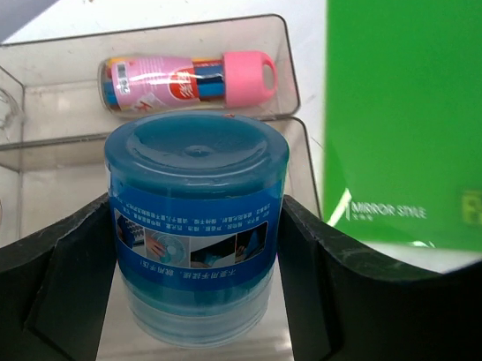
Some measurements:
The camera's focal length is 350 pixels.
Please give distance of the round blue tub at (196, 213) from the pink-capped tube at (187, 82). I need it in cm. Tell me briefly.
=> Around 17.3 cm, point to point.
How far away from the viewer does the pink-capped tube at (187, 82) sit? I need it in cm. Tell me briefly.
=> The pink-capped tube at (187, 82) sits about 25.2 cm away.
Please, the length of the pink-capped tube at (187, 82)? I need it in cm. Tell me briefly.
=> Around 13.3 cm, longest side.
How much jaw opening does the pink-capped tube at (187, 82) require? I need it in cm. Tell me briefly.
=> About 3.4 cm across.
